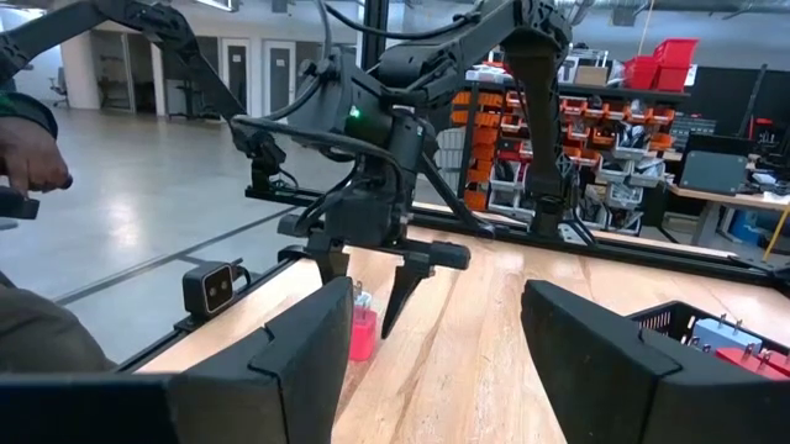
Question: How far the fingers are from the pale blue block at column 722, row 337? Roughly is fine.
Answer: 41 centimeters

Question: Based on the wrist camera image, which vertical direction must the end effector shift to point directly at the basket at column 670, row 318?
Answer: down

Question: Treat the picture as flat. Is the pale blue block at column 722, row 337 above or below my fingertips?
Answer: below

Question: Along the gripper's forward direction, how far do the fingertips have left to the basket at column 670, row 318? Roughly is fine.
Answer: 28 centimeters

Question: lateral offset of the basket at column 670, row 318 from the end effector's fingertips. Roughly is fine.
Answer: right 29 centimeters

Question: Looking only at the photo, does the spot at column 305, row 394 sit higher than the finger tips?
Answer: no

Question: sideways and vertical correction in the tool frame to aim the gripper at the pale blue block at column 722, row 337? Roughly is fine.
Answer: right 30 centimeters, down 18 centimeters

